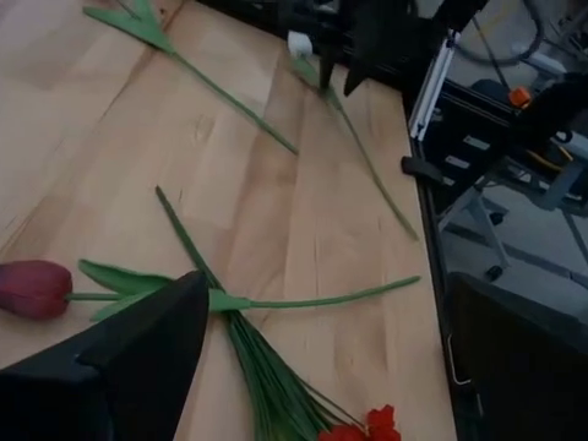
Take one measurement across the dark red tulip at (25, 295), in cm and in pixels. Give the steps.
Physical size ≈ 3.2 cm
Opposite edges: (25, 260), (25, 317)
Apparent size = 317 − 260 = 57 px
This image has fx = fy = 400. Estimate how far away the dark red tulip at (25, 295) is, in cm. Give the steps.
Distance = focal length × physical size ÷ apparent size = 400 × 3.2 ÷ 57 = 22.5 cm
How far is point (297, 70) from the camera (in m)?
0.534
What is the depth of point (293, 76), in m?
0.520
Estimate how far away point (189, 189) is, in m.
0.342
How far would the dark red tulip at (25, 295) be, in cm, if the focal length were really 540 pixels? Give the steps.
Distance = focal length × physical size ÷ apparent size = 540 × 3.2 ÷ 57 = 30.3 cm
